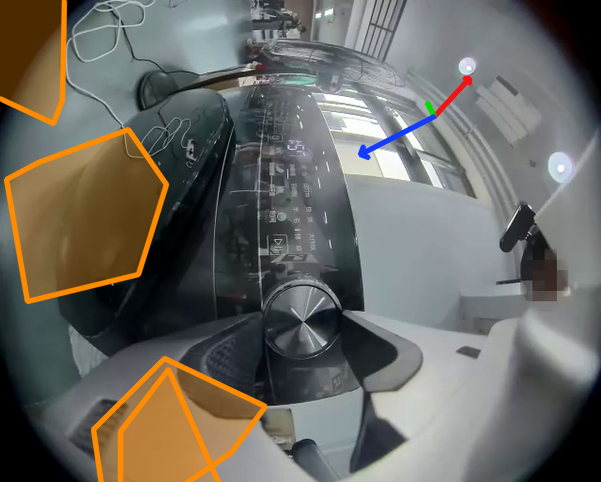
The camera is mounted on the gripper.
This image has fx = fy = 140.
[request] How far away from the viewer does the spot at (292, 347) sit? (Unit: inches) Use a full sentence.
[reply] The distance between the lens and the spot at (292, 347) is 2.8 in.
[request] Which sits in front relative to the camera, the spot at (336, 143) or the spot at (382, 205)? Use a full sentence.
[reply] Between the spot at (382, 205) and the spot at (336, 143), the nearer to the camera turns out to be the spot at (382, 205).
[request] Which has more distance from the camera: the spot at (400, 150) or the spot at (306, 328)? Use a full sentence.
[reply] Of the spot at (306, 328) and the spot at (400, 150), the one farther from the camera is the spot at (400, 150).
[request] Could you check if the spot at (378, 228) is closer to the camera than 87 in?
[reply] Yep.
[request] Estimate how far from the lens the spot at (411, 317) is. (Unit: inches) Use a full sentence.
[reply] Relative to the camera, the spot at (411, 317) sits at a depth of 33.3 in.
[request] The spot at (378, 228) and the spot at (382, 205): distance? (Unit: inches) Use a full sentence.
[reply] The spot at (378, 228) and the spot at (382, 205) are 8.3 in apart.
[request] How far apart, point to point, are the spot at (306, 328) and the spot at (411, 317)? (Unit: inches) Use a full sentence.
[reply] The vector from the spot at (306, 328) to the spot at (411, 317) has a length of 49.2 in.
